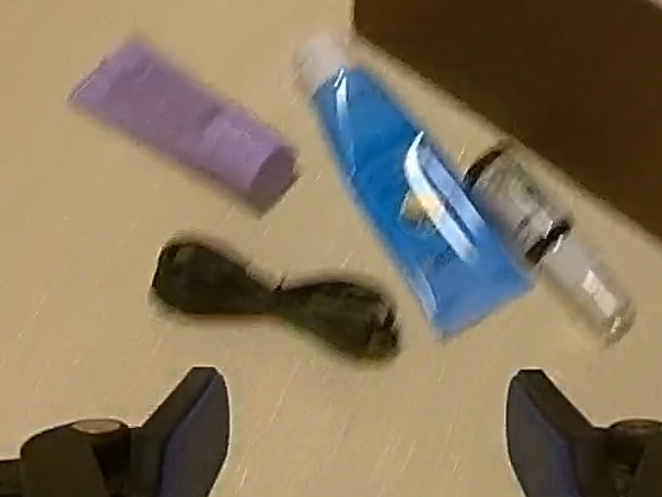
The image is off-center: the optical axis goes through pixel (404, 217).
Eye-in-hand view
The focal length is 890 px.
Report the vector from the camera to the blue tube as three numbers in cm, with axes x right, y down, z forward.
Answer: (3.3, 3.3, 35.1)
